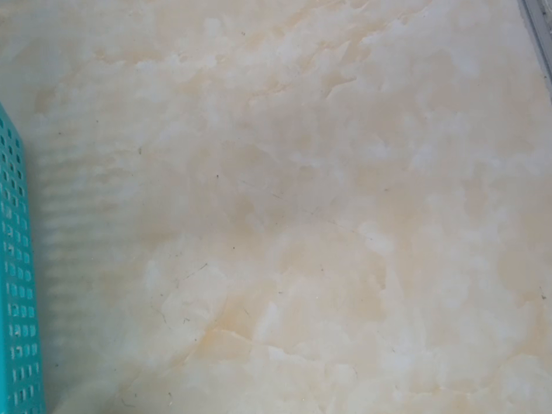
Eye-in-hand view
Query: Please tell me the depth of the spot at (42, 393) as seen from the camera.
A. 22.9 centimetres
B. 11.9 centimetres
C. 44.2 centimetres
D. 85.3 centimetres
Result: A
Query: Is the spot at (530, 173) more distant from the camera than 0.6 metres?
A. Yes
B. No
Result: B
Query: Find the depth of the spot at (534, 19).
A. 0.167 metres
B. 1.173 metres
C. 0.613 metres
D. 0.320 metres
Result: D
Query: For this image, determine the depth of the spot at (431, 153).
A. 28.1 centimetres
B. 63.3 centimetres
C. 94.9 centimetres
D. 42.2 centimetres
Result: A
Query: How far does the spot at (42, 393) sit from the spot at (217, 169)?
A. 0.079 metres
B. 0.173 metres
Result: B
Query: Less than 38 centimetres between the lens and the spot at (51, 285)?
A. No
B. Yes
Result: B
